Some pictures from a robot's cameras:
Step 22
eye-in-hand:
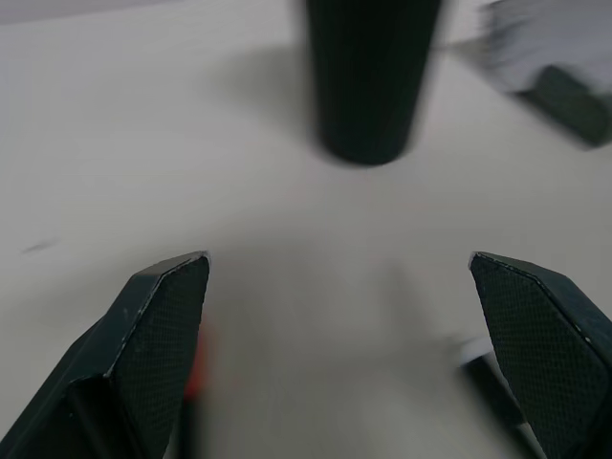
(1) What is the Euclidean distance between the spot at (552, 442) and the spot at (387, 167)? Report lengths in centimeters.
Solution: Around 15.7 centimeters
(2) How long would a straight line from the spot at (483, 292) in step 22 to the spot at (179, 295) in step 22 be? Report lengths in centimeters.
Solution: Around 7.5 centimeters
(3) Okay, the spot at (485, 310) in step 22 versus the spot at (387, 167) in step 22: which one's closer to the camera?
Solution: The spot at (485, 310) in step 22
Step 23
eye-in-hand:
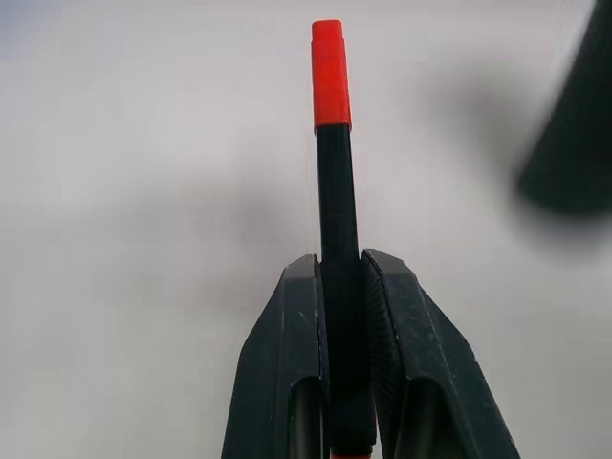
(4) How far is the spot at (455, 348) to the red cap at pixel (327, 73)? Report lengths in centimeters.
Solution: Around 8.4 centimeters
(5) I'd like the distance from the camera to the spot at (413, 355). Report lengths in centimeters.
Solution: Around 6.2 centimeters
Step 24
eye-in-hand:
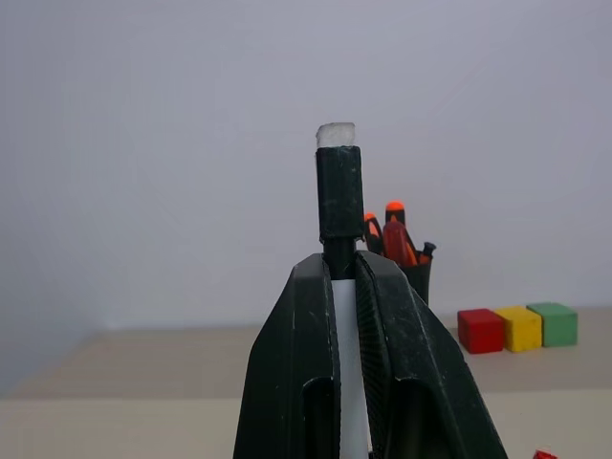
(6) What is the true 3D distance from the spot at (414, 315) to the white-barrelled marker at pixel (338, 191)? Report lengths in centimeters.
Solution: Around 4.0 centimeters
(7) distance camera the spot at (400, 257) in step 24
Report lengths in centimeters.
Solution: Around 43.9 centimeters
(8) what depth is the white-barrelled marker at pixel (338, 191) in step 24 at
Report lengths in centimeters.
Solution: Around 9.8 centimeters
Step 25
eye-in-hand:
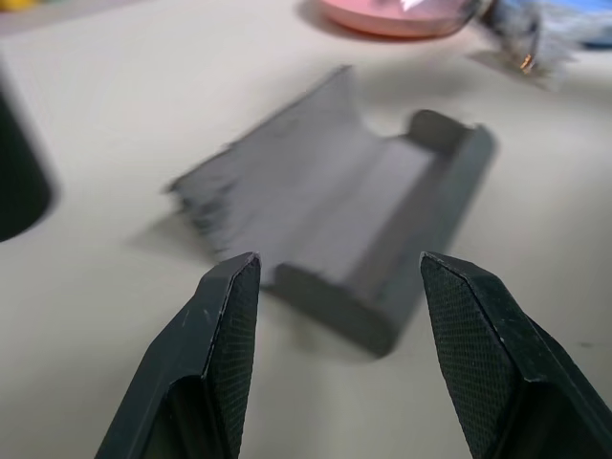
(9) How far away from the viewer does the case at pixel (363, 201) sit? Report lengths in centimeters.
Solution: Around 21.5 centimeters
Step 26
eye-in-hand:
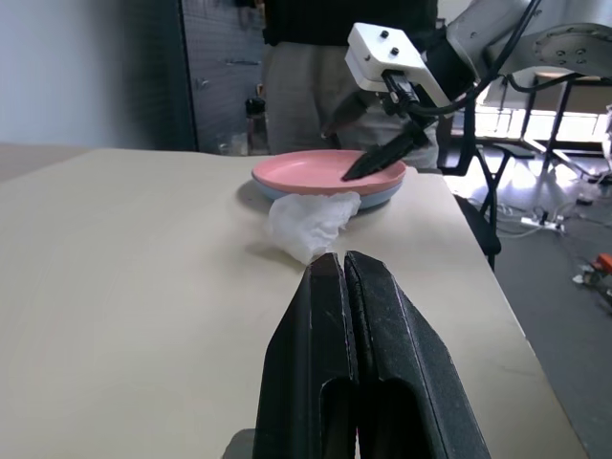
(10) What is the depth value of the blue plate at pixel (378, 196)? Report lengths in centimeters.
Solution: Around 41.9 centimeters
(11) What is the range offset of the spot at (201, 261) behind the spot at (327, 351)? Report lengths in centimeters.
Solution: Around 26.4 centimeters
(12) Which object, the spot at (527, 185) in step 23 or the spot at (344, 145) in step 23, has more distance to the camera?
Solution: The spot at (527, 185) in step 23
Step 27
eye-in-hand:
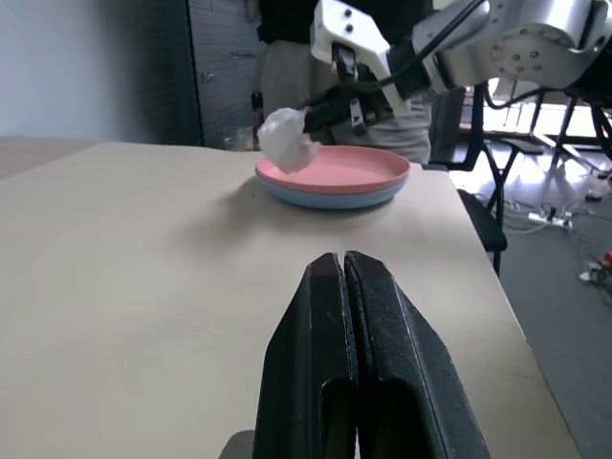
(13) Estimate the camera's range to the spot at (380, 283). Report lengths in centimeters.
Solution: Around 7.7 centimeters
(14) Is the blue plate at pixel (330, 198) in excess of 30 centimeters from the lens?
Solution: Yes
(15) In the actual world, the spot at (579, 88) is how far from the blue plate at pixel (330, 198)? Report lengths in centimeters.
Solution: Around 22.9 centimeters
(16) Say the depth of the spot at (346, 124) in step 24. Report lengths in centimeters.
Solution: Around 10.0 centimeters
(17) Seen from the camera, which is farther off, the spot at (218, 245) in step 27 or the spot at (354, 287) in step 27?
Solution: The spot at (218, 245) in step 27
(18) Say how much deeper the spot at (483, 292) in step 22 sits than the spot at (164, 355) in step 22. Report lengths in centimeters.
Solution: Around 2.7 centimeters
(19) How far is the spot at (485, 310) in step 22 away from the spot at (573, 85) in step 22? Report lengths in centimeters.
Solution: Around 19.5 centimeters
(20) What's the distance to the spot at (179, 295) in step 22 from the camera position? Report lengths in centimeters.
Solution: Around 8.0 centimeters
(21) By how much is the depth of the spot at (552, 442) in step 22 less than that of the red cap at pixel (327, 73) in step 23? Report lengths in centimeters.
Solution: 4.4 centimeters
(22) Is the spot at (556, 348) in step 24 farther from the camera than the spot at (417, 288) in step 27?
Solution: Yes
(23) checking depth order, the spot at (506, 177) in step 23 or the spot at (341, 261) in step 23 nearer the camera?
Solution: The spot at (341, 261) in step 23
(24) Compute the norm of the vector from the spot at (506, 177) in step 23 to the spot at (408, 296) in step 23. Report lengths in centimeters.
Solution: Around 20.5 centimeters
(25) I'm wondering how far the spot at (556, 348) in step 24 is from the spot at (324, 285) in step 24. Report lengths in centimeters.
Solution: Around 49.2 centimeters
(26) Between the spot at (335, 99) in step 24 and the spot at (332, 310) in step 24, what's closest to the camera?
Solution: The spot at (332, 310) in step 24
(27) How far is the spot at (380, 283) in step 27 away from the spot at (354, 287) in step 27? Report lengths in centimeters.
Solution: Around 0.5 centimeters
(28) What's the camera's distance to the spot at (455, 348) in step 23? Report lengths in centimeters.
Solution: Around 6.4 centimeters
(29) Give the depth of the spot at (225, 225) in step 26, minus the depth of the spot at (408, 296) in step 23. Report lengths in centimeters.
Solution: 32.0 centimeters
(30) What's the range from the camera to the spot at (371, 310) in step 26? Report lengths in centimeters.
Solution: Around 7.0 centimeters
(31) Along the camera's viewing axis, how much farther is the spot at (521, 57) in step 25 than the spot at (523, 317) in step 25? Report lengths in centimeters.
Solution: Around 26.8 centimeters
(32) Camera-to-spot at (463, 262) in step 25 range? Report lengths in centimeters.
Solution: Around 9.1 centimeters
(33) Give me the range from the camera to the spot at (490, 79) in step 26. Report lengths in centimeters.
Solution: Around 28.1 centimeters
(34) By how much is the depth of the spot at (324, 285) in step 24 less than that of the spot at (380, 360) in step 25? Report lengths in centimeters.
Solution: 6.4 centimeters
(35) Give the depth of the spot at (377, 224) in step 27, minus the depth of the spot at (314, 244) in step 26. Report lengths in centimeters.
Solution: 7.7 centimeters
